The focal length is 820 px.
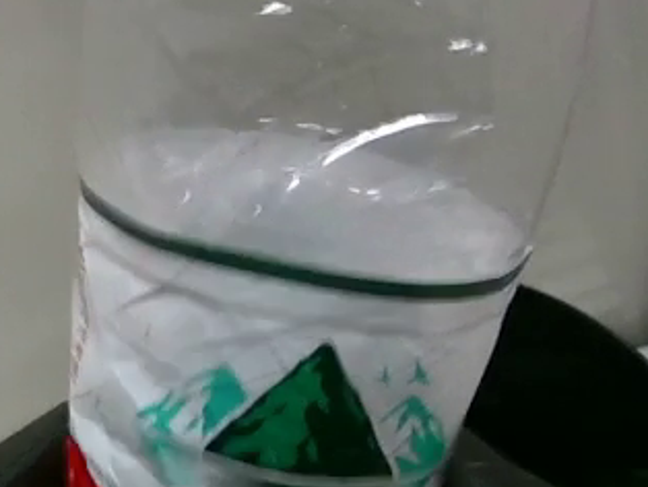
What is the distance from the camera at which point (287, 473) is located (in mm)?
100

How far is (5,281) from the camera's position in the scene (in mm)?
398

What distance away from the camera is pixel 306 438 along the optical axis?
0.100 metres

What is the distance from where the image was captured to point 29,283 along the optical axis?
0.403m

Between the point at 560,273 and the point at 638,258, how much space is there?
0.049 meters

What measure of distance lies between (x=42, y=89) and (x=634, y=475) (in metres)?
0.269

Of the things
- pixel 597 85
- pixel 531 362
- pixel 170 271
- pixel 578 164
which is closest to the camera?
pixel 170 271

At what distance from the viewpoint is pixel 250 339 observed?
0.331ft

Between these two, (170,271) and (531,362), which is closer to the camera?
(170,271)

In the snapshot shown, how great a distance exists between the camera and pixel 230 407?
10.0cm

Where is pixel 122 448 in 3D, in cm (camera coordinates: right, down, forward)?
(-2.6, 2.6, 10.2)

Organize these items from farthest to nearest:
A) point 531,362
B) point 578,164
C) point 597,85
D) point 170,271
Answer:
point 578,164 → point 597,85 → point 531,362 → point 170,271

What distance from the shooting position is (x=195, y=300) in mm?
102

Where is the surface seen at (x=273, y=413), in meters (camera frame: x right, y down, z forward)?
(-0.006, 0.021, 0.100)

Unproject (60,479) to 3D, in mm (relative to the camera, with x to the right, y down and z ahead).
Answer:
(-39, 35, 118)

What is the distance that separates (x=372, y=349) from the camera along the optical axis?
10.2cm

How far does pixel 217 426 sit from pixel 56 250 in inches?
12.41

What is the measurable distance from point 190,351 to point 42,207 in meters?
0.294

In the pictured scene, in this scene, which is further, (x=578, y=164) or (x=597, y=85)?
(x=578, y=164)

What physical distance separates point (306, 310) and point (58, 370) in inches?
15.38

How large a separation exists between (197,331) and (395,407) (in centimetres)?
2.7

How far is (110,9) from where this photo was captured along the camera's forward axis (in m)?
0.309
